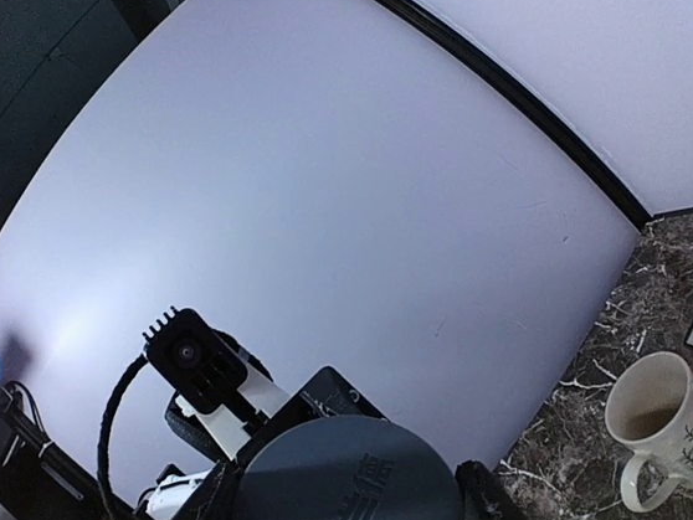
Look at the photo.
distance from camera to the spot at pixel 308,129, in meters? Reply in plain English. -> In camera coordinates, the spot at pixel 308,129 has a depth of 0.656 meters.
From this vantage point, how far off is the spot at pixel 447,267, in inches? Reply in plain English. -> The distance from the camera to the spot at pixel 447,267 is 26.3 inches.
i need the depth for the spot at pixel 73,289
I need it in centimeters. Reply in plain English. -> From the lens, the spot at pixel 73,289 is about 60.2 centimeters away.
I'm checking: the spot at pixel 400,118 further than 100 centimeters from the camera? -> No
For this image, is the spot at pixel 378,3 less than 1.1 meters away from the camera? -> Yes
